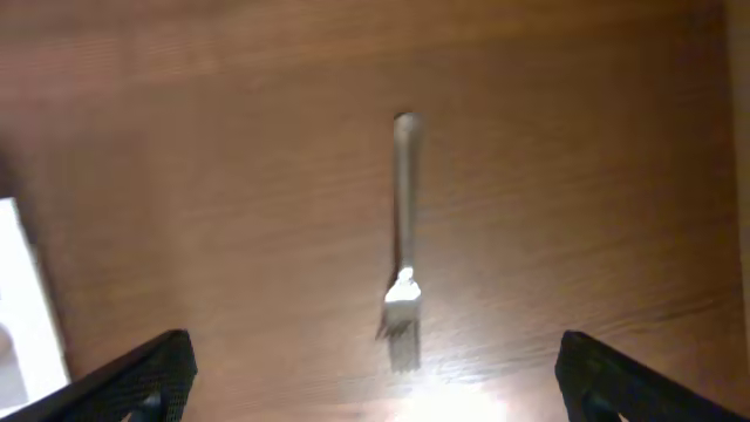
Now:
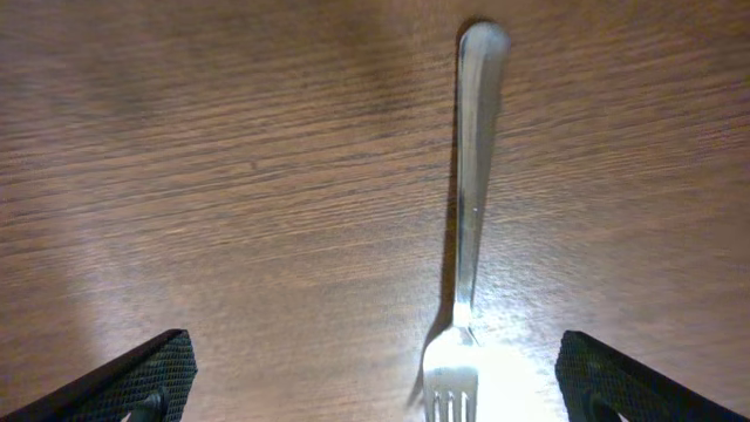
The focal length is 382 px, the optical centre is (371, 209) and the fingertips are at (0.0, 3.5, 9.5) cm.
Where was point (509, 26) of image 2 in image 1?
[421, 115]
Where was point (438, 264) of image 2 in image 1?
[389, 243]
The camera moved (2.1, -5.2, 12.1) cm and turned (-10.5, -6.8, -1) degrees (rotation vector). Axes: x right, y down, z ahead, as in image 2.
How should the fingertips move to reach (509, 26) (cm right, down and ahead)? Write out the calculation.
Same point in image 1: (421, 115)
Lens distortion: small
With the camera's turn undone = (421, 115) rotated by (10.5, 6.8, 1) degrees = (476, 34)
Shift in x = 476 - 509 = -33 px
Pixels from centre = 476 - 371 = 105 px
Depth = (focal length * move right - pixels from centre * move ahead) / shift = (382 * 2.1 - 105 * 12.1) / (-33) = (802.2 - 1270.5) / (-33) = -468.3 / (-33) = 14.2 cm
Right of the camera = (x - centre x) * depth / focal length = (509 - 371) * 14.2 / 382 = 5.1 cm
Down from the camera = (y - centre y) * depth / focal length = (26 - 209) * 14.2 / 382 = -6.8 cm
From the fingertips = (right, down, depth) - fingertips = (5.1, -6.8, 14.2) - (0.0, 3.5, 9.5) = (5.1, -10.3, 4.7) cm
Between the fingers? no
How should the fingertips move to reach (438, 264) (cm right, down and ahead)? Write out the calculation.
Same point in image 1: (389, 243)
Lens distortion: small
With the camera's turn undone = (389, 243) rotated by (10.5, 6.8, 1) degrees = (435, 173)
Shift in y = 173 - 264 = -91 px
Pixels from centre = 173 - 209 = -36 px
Depth = (focal length * move down - pixels from centre * move ahead) / shift = (382 * (-5.2) - (-36) * 12.1) / (-91) = (-1986.4 - (-435.6)) / (-91) = -1550.8 / (-91) = 17.0 cm
Right of the camera = (x - centre x) * depth / focal length = (438 - 371) * 17.0 / 382 = 3.0 cm
Down from the camera = (y - centre y) * depth / focal length = (264 - 209) * 17.0 / 382 = 2.4 cm
From the fingertips = (right, down, depth) - fingertips = (3.0, 2.4, 17.0) - (0.0, 3.5, 9.5) = (3.0, -1.1, 7.5) cm
Between the fingers? no
